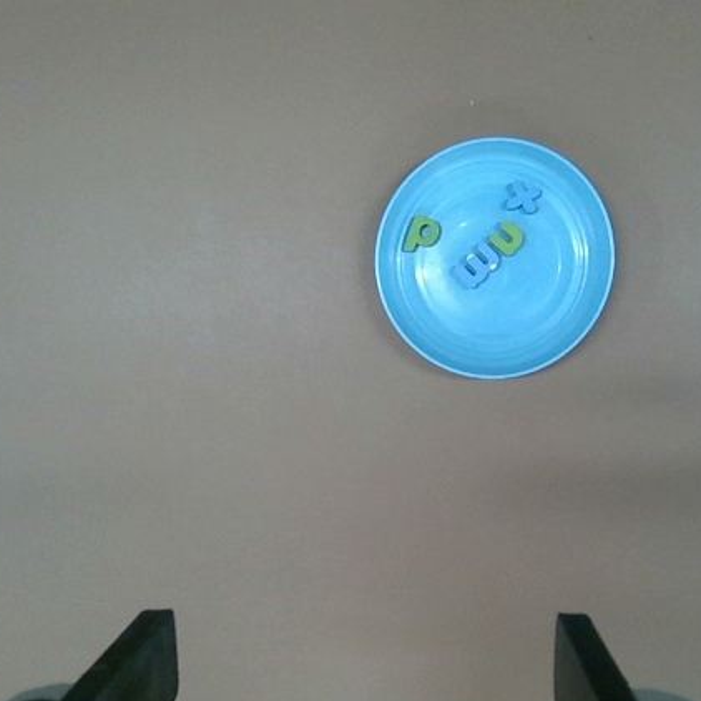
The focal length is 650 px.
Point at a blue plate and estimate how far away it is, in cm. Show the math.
Location: (494, 258)
Opposite edges: (495, 138), (495, 377)
Size in pixels = 377 - 138 = 239 px
Real size ~ 19.9 cm
Depth = focal length * real size / size in pixels = 650 * 19.9 / 239 = 54.1 cm
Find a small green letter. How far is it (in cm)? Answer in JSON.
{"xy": [424, 231], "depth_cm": 55.9}
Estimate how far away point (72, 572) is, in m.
0.63
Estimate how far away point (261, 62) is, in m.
0.56
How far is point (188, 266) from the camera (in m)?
0.59
